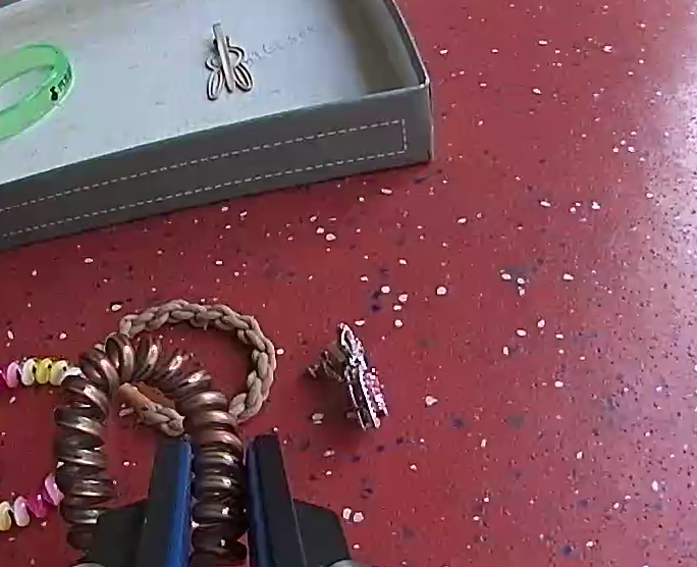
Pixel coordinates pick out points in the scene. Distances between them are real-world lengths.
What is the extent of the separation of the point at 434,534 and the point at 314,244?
0.11 m

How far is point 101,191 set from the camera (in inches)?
8.91

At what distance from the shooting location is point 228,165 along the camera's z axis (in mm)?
228

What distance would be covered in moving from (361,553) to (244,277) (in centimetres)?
10.5

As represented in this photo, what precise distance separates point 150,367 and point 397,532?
3.26 inches

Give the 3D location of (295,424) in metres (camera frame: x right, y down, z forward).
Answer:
(-0.015, 0.042, 0.184)

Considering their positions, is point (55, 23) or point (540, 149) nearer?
point (540, 149)

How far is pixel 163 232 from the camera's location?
0.781 feet

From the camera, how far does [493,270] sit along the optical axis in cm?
21.0

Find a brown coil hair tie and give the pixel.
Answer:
(128,420)

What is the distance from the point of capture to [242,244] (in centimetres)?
22.9

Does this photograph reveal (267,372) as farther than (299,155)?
No

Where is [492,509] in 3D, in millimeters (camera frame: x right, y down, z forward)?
(42, 61, 162)

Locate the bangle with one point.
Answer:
(14, 91)

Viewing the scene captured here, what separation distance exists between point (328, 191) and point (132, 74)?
144 millimetres

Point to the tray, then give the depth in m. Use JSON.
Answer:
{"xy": [128, 201], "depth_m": 0.233}

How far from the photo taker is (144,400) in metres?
0.19

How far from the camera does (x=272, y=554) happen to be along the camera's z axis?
0.254 feet

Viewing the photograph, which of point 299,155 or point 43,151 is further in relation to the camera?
point 43,151

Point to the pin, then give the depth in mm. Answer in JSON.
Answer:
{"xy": [225, 65], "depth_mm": 291}

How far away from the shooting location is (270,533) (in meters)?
0.08

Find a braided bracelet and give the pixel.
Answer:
(230, 344)

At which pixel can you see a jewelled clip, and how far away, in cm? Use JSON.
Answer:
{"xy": [353, 374], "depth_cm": 17.4}
